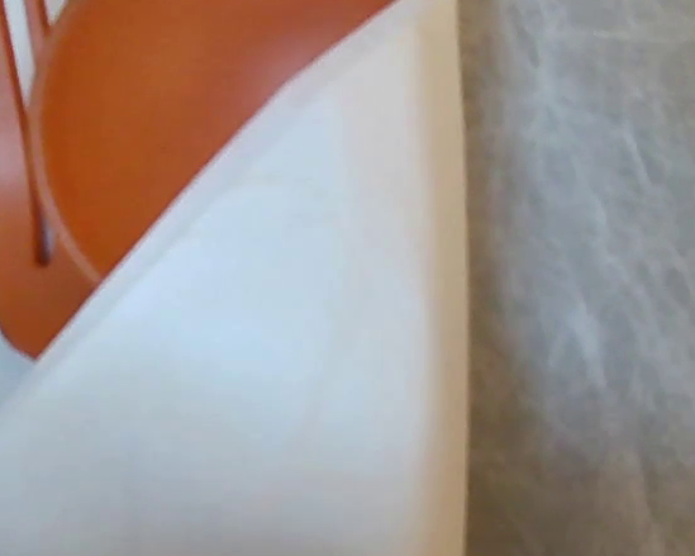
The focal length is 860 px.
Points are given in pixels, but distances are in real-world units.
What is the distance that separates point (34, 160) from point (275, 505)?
0.151 ft

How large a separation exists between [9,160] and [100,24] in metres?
0.02

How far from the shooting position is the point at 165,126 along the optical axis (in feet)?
0.28

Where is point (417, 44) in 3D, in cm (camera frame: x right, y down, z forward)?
(0.8, -2.4, 8.6)

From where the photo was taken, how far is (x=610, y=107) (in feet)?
0.30

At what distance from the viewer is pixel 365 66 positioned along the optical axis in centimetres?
8.5

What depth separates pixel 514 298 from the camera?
0.09 meters

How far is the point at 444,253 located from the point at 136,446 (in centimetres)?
3.5

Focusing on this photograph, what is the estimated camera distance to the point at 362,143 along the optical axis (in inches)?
3.30

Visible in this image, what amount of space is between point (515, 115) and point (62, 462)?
0.06 metres

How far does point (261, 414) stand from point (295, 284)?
1.3 cm

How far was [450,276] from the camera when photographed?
0.271 ft

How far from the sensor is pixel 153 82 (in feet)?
0.28

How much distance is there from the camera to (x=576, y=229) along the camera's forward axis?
0.09 meters

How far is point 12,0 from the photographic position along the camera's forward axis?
99 mm

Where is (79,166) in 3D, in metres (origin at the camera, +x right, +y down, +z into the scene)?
(-0.028, -0.013, 0.087)

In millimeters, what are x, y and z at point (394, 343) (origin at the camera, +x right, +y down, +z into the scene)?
(4, 6, 79)

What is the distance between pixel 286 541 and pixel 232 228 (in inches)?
1.21
